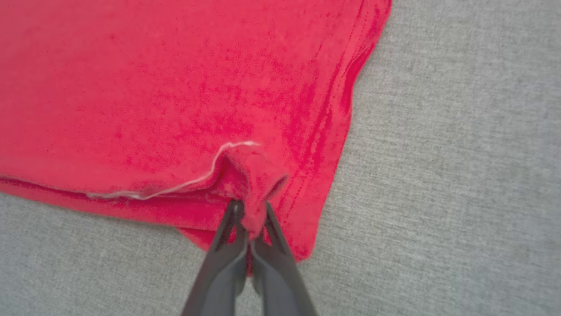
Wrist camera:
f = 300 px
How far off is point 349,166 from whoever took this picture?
Approximately 15.2 centimetres.

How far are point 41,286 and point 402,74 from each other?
Approximately 23.5 centimetres.

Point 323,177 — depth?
Approximately 14.9 centimetres.

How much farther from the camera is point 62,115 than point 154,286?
Approximately 3.7 centimetres.

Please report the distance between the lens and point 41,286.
Approximately 15.5 centimetres.

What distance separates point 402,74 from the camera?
Approximately 16.5 centimetres.

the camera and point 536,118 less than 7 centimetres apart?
No.

